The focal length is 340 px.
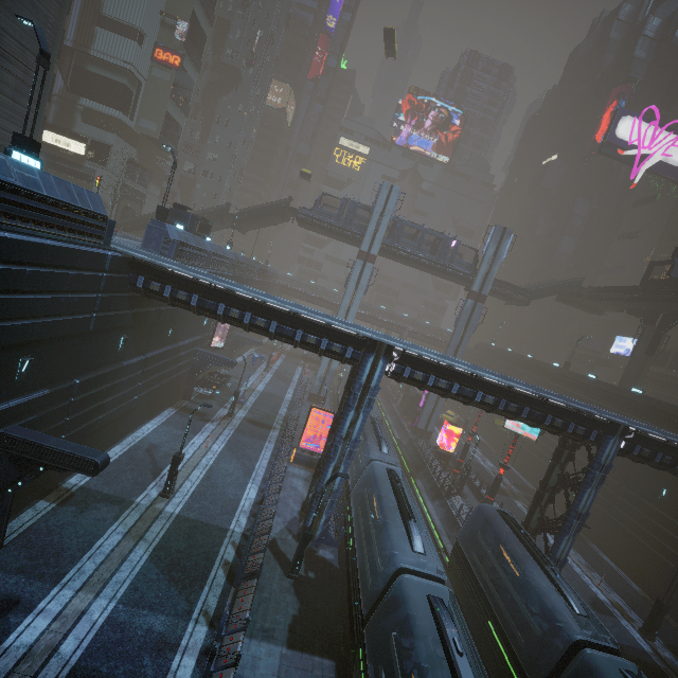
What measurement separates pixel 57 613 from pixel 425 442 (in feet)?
112

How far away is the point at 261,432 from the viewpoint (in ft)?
96.9

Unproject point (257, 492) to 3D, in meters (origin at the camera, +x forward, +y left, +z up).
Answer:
(21.61, 5.17, -9.76)

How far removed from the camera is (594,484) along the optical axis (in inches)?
731

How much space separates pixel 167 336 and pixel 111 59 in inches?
1440

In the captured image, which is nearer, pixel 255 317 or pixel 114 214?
pixel 255 317

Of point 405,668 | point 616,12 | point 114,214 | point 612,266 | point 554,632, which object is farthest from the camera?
point 616,12

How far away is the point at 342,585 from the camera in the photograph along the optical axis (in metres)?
17.7

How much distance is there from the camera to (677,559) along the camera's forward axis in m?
24.4

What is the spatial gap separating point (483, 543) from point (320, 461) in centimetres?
993

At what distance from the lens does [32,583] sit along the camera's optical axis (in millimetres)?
12312

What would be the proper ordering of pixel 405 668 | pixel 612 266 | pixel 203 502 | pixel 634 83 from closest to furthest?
pixel 405 668 < pixel 203 502 < pixel 612 266 < pixel 634 83

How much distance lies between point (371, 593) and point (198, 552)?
26.7ft

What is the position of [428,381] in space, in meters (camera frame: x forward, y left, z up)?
(17.39, -4.59, -2.20)

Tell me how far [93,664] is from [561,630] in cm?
1770

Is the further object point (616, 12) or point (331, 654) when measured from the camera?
point (616, 12)

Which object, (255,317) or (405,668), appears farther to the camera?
(255,317)

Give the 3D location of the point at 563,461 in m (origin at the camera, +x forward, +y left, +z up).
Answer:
(21.11, -13.95, -7.62)

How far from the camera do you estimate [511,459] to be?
4506cm

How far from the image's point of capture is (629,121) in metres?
49.4

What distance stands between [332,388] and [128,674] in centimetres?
3898

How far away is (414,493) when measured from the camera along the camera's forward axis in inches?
1204

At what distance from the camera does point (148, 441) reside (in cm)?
2289
